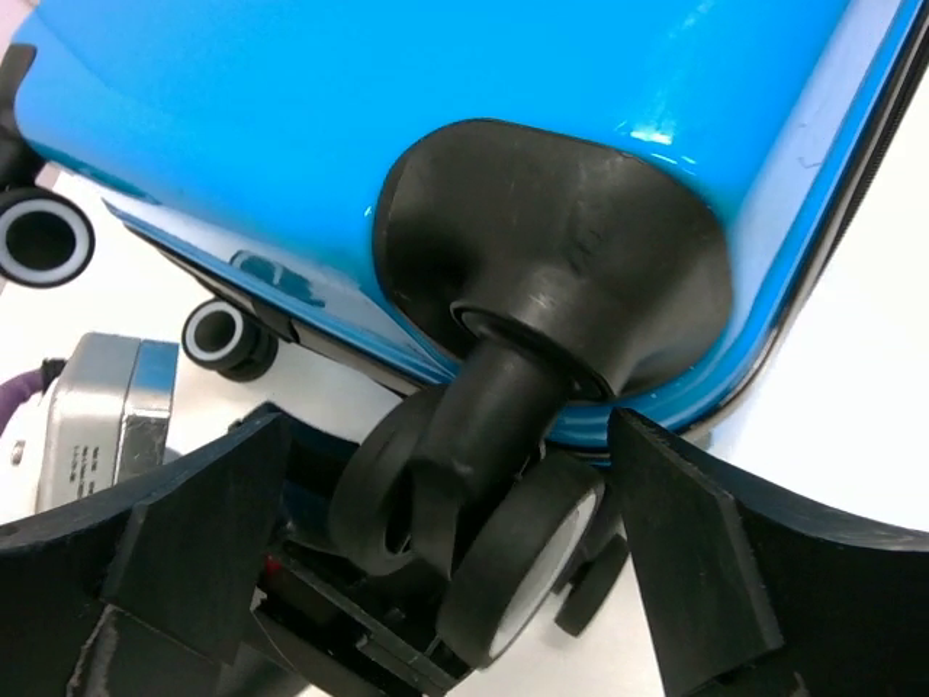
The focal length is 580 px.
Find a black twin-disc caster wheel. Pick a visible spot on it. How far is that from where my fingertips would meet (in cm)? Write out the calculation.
Where the fingertips would meet: at (447, 426), depth ~ 14.9 cm
Black twin-disc caster wheel: at (47, 233), depth ~ 31.7 cm
Forward = object depth - fingertip depth = 31.7 - 14.9 = 16.8 cm
Right of the fingertips ~ -23.0 cm
Down from the fingertips ~ -8.6 cm
Total distance = sqrt(forward**2 + right**2 + down**2) = sqrt(16.8**2 + (-23.0)**2 + (-8.6)**2) = 29.8 cm
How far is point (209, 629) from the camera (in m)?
0.104
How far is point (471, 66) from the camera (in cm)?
14.3
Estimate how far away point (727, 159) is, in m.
0.116
